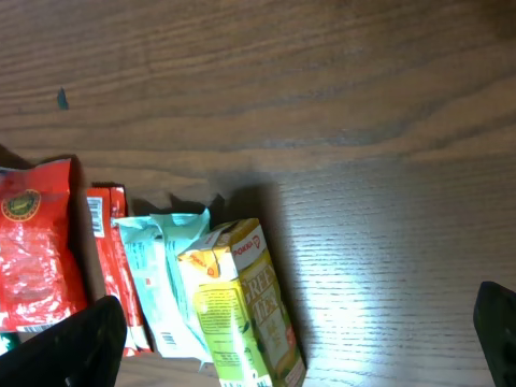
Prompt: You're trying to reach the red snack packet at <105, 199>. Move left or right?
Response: Left.

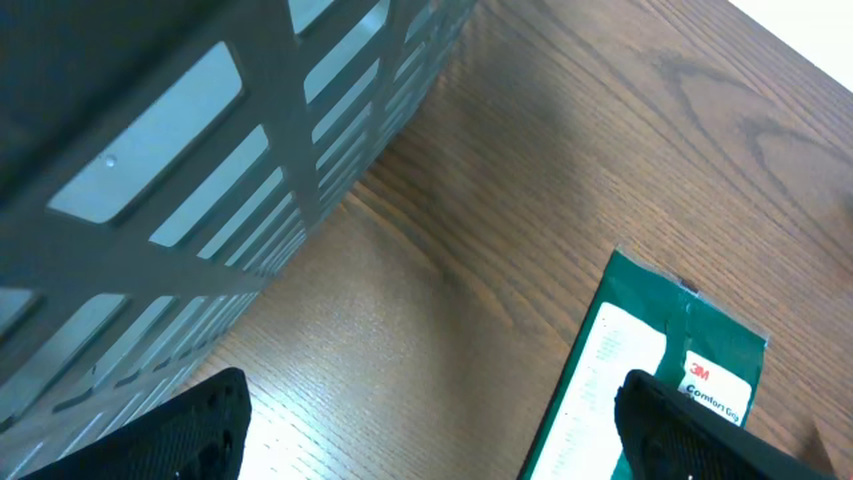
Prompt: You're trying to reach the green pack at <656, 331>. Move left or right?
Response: Right.

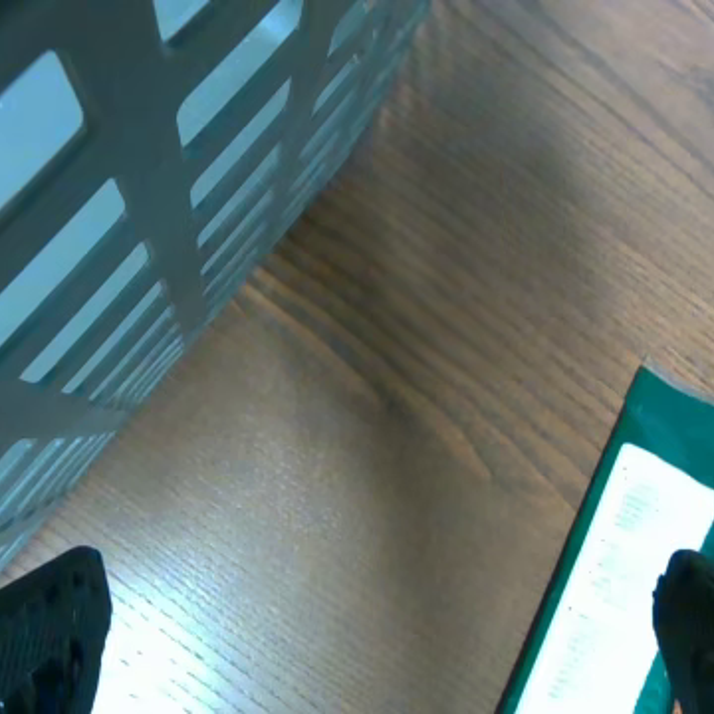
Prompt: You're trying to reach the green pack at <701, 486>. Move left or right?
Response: Right.

